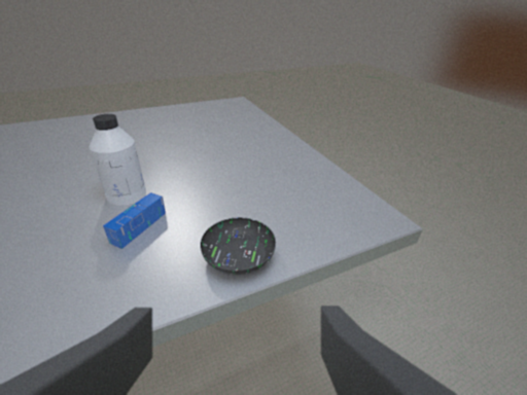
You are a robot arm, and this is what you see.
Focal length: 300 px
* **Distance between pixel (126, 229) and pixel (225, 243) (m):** 0.126 metres
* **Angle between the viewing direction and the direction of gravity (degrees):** 55 deg
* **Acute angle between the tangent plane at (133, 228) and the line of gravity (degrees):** 0 deg
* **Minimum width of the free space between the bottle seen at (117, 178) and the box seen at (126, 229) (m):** 0.038 metres
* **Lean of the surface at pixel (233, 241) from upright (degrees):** 89 deg
